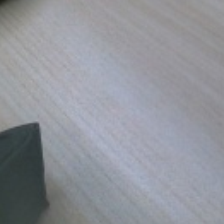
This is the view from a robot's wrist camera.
Q: Taking depth into account, what's the distance between pixel (142, 124) and pixel (193, 34)? No need to be exact. Tell me briefly.
A: ~4 centimetres
Q: At what distance from the camera does pixel (212, 159) appear? No need to be exact. Tell me briefly.
A: Around 11 centimetres.
Q: Is pixel (17, 149) or is pixel (142, 124) the farther one from the camera? Tell me briefly.
A: The more distant is pixel (142, 124).
Q: What depth does the camera see pixel (106, 149) at? No need to be exact. Tell me briefly.
A: Maybe 11 centimetres.
Q: From where the camera sits, does pixel (30, 171) lie nearer than pixel (193, 34)? Return a boolean.
A: True
